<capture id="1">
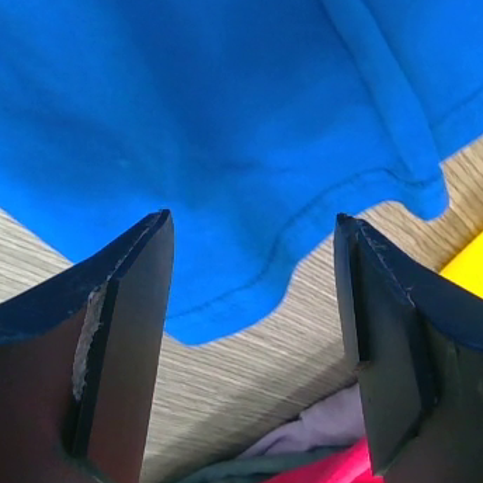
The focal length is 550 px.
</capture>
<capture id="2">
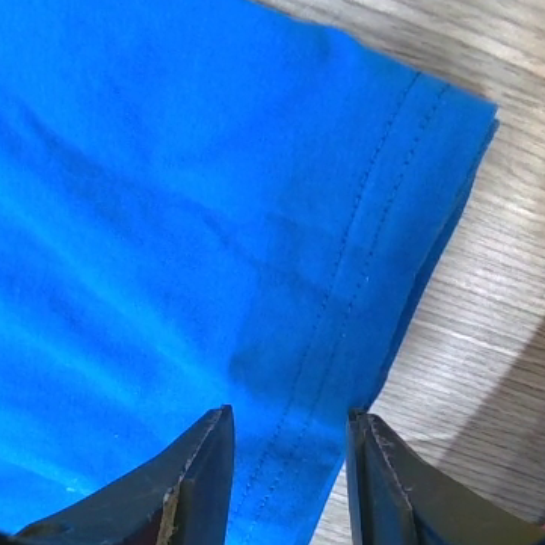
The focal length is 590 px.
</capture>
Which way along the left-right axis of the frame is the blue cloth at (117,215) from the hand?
Left.

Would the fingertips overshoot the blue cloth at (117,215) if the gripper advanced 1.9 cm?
No.

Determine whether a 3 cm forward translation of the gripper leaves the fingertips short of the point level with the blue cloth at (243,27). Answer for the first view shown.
Yes.

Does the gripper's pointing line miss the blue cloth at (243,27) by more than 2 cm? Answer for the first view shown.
Yes.

